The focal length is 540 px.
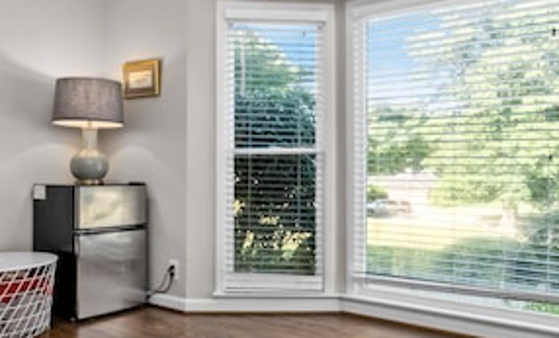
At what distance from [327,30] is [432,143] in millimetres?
1031

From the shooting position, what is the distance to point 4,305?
9.40ft

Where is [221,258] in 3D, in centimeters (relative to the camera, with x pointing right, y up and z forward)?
(-38, -59, 358)

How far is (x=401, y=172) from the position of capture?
3337 mm

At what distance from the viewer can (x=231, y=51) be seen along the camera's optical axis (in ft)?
11.8

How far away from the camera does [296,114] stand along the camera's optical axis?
11.7 ft

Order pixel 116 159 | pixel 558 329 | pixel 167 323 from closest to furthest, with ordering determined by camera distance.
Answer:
pixel 558 329 → pixel 167 323 → pixel 116 159

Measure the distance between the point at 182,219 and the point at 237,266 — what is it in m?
0.48

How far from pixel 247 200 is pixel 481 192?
148 cm

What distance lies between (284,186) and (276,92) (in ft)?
2.06

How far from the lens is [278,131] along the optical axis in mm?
3578

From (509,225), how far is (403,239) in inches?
24.8

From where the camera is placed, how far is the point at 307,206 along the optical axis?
3.57 meters

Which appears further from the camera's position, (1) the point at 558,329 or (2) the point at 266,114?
(2) the point at 266,114

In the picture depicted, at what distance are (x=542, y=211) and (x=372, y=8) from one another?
5.20 ft

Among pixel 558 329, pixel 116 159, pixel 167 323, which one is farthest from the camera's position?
pixel 116 159

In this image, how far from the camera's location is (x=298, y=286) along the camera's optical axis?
3551mm

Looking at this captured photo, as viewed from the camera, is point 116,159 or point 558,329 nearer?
point 558,329

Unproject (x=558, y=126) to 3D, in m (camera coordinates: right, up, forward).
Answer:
(1.47, 0.23, 2.82)

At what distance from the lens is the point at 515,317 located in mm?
2935

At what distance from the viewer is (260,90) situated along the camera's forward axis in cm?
359

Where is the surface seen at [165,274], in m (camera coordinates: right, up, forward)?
(-0.78, -0.71, 3.67)

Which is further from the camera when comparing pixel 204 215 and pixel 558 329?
pixel 204 215
